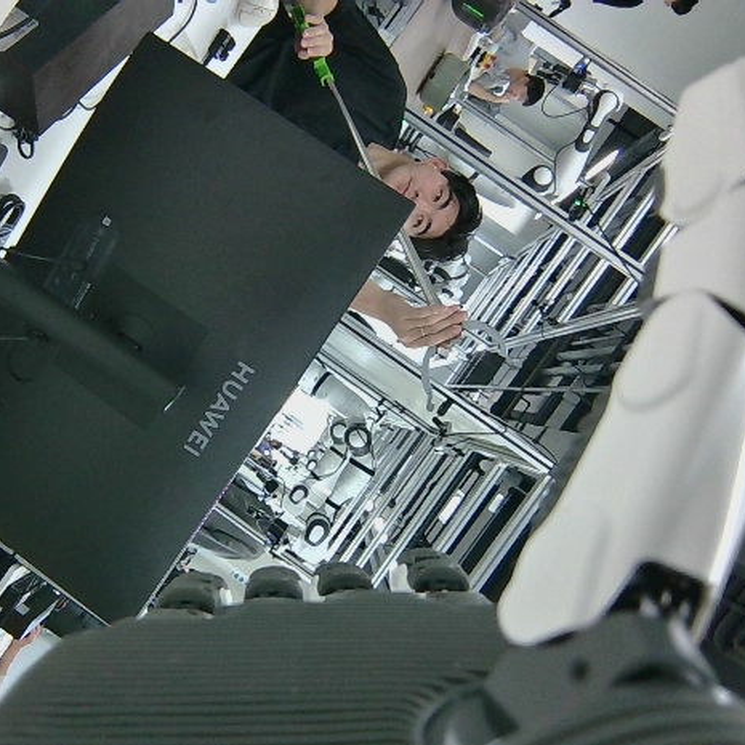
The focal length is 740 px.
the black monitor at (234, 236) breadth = 293 millimeters
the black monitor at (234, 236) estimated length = 524 millimeters
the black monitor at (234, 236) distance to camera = 713 millimeters
